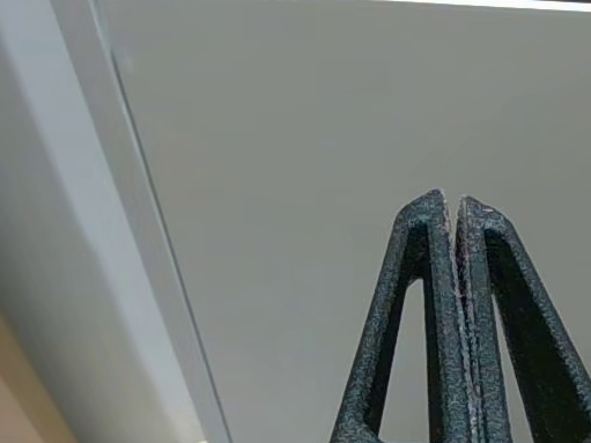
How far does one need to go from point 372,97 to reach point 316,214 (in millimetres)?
81

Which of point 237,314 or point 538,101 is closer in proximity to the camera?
point 538,101

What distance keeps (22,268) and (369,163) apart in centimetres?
70.0

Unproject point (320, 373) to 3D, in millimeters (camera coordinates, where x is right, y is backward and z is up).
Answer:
(18, -505, -102)

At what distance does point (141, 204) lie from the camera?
408 millimetres

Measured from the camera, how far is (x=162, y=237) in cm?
42.7

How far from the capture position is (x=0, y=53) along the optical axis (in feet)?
2.390

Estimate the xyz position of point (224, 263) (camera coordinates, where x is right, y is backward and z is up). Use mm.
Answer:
(-38, -434, -24)

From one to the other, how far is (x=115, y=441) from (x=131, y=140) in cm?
96.5

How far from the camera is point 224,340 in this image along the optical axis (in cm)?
49.1

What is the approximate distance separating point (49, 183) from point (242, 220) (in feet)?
1.613

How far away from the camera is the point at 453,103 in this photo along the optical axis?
1.079 ft

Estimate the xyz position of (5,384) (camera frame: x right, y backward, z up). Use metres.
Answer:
(-0.352, -0.967, -0.202)

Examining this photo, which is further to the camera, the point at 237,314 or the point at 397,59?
the point at 237,314

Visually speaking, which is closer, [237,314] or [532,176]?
[532,176]

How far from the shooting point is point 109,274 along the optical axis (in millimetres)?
939

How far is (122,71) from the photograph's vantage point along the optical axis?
1.140ft

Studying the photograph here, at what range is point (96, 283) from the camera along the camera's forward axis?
954mm

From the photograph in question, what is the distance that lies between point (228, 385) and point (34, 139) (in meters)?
0.394

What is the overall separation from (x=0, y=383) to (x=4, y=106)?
14.72 inches

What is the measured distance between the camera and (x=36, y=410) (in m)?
1.039
